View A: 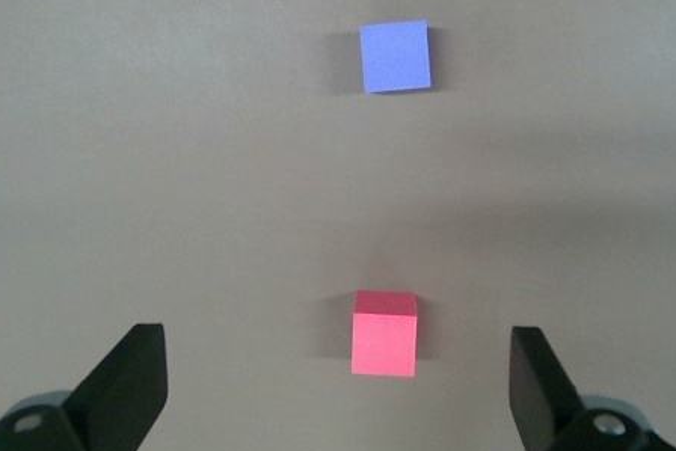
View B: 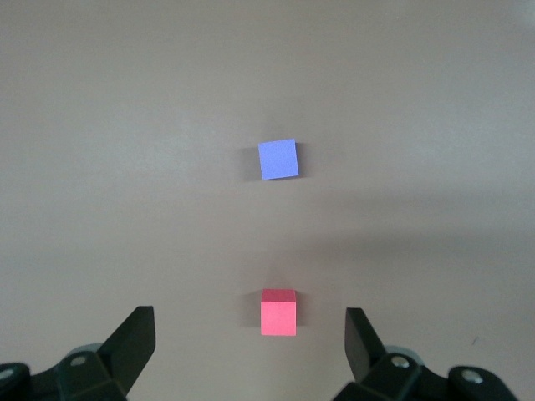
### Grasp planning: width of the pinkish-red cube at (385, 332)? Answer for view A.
6.2 centimetres

